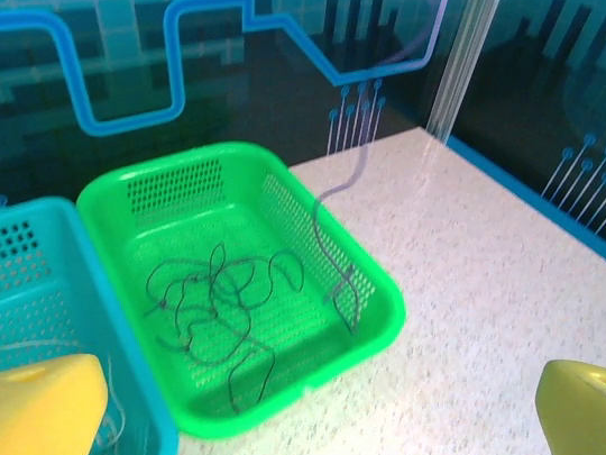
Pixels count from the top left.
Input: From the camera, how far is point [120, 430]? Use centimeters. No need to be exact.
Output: 42
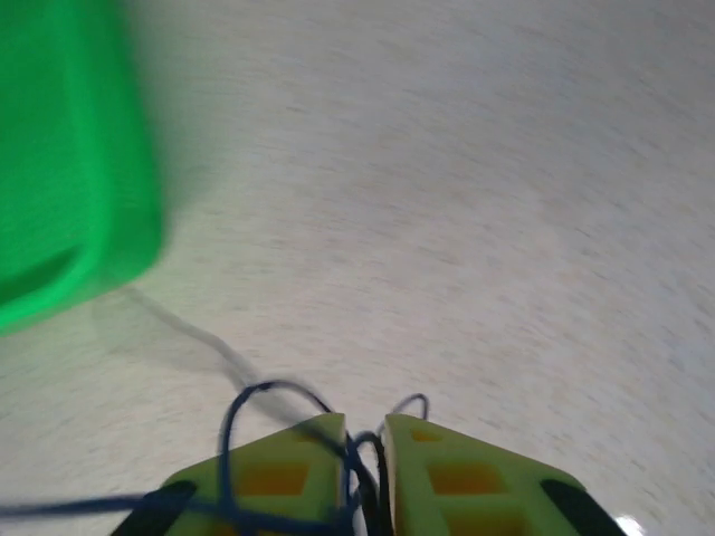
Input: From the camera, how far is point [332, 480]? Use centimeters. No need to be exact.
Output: 7
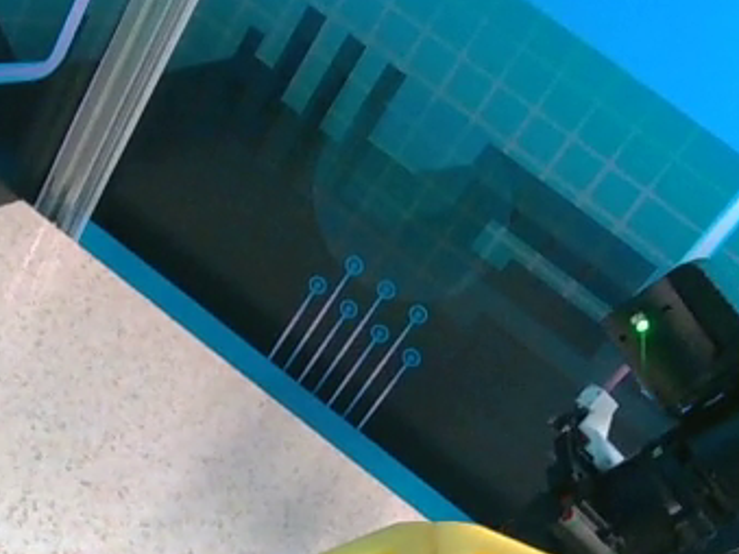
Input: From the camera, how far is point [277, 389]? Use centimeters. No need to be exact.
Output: 82
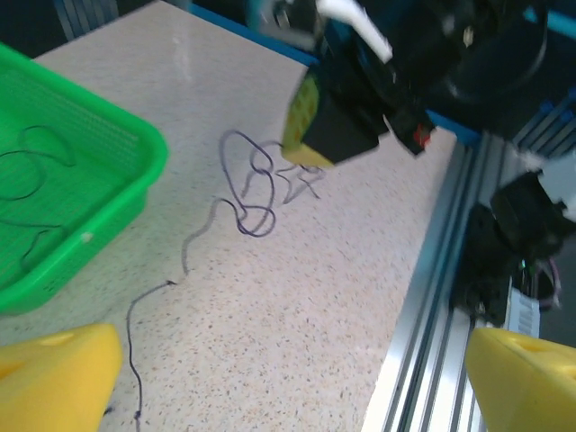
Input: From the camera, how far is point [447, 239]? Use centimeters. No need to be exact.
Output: 52
